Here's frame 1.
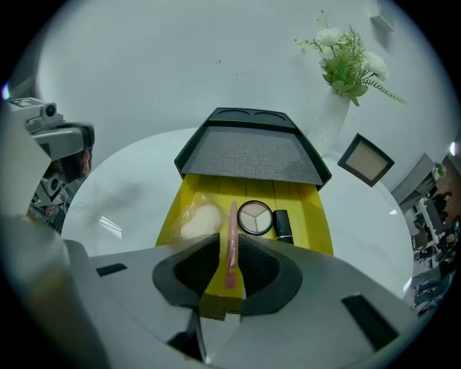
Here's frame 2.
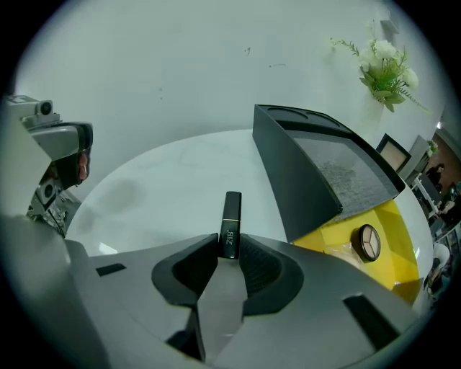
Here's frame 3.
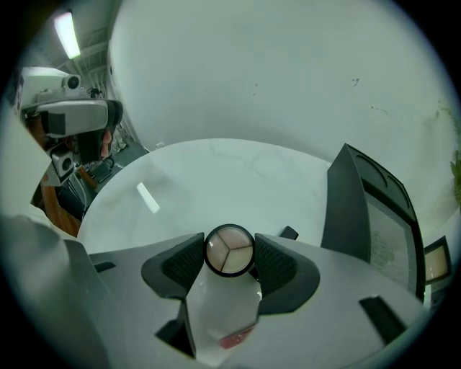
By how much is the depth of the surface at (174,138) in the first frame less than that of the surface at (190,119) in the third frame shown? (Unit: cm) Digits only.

14.4

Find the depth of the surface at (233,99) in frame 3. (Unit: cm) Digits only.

30.7

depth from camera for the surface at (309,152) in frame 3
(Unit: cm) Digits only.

26.1

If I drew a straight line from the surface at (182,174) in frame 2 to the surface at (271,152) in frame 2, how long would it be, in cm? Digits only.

15.5

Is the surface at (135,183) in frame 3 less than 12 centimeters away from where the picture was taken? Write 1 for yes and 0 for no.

0

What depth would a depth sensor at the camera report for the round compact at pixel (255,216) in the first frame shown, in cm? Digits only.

14.0

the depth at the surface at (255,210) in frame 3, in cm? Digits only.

16.2

